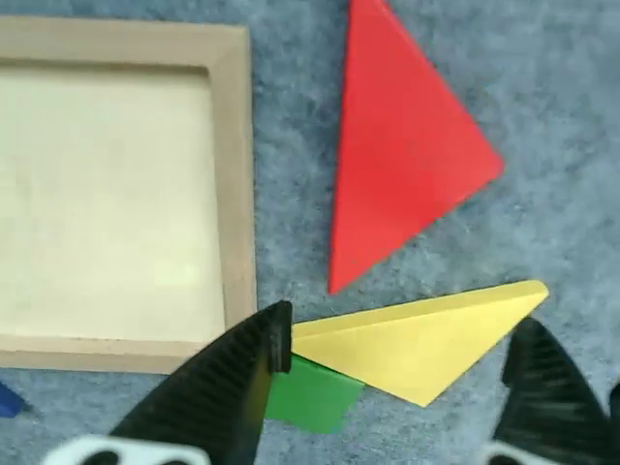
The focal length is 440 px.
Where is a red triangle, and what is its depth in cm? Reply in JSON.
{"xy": [414, 155], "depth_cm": 12.6}
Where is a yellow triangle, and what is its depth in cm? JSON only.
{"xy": [410, 349], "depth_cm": 16.0}
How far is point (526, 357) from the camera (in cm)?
9.6
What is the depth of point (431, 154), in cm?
12.6
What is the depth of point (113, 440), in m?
0.073
